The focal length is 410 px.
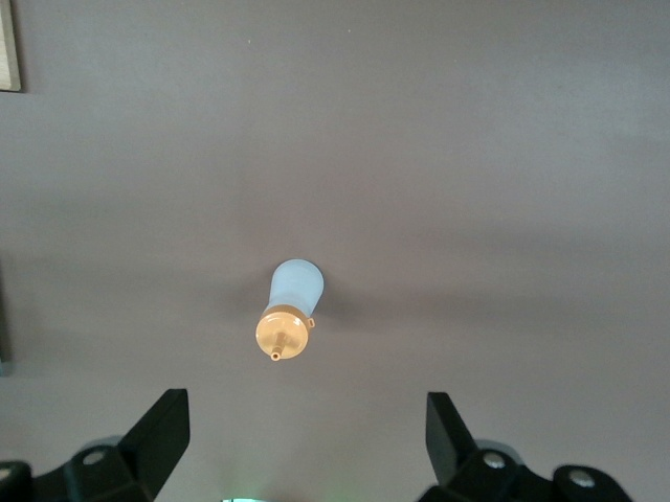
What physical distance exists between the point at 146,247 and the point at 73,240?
99mm

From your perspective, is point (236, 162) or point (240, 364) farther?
point (240, 364)

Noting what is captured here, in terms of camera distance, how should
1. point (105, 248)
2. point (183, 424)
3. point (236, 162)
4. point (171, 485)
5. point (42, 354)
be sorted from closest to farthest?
point (183, 424), point (236, 162), point (105, 248), point (42, 354), point (171, 485)

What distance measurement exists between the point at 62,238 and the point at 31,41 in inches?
9.58

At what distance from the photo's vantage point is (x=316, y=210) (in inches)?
20.90

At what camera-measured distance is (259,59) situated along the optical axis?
0.481m

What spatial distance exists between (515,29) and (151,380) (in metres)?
0.680

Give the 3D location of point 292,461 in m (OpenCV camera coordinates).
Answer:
(-0.072, 0.334, 0.643)

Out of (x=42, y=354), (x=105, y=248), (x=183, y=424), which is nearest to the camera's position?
(x=183, y=424)

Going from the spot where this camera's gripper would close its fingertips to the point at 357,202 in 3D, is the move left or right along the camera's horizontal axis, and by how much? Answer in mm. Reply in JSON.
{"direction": "right", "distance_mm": 37}

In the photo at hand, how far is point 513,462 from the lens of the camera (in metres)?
0.102

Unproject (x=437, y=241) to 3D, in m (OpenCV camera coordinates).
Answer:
(0.133, -0.016, 0.540)

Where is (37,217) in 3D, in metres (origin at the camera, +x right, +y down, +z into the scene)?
(-0.403, -0.048, 0.539)

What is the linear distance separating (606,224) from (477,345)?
9.28 inches

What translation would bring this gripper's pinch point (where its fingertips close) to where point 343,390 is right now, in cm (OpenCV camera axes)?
(2.0, 14.7, 44.1)

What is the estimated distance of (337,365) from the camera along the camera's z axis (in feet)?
1.947

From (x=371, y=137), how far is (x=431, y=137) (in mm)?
76

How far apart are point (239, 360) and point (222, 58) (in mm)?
407

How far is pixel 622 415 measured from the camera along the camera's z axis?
0.610m

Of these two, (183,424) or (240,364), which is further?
(240,364)

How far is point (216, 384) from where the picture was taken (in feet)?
1.987

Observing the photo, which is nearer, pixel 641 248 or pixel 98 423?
pixel 641 248

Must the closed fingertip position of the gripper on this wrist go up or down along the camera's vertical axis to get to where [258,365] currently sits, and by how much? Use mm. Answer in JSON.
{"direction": "down", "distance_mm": 106}

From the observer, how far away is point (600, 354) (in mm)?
582

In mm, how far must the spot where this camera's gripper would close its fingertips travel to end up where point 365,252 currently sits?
389

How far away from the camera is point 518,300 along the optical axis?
22.10 inches

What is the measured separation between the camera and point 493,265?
0.548 meters
